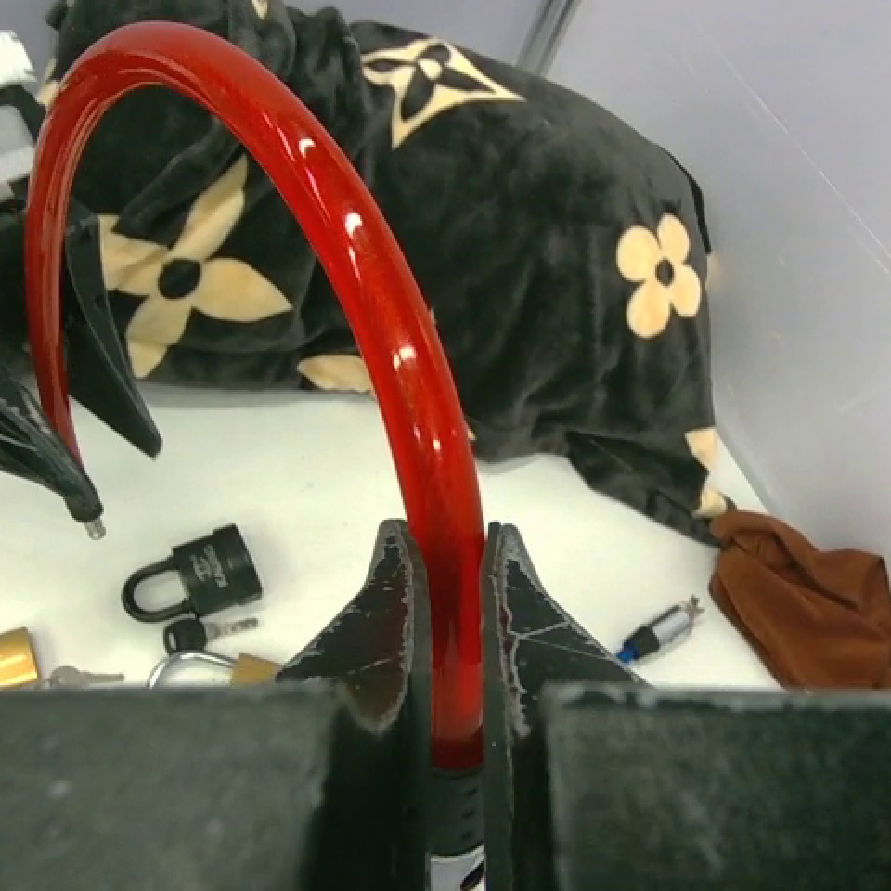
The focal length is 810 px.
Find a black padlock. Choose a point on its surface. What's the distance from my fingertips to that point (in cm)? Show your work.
Where the fingertips would meet: at (462, 538), depth: about 15.0 cm
Black padlock: at (210, 561), depth: about 56.1 cm
Forward = object depth - fingertip depth = 56.1 - 15.0 = 41.1 cm
Right of the fingertips: about -18.1 cm
Down from the fingertips: about 6.2 cm
Distance = sqrt(forward^2 + right^2 + down^2) = sqrt(41.1^2 + (-18.1)^2 + 6.2^2) = 45.3 cm
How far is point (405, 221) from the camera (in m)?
0.599
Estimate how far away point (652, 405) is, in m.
0.689
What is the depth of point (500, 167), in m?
0.619
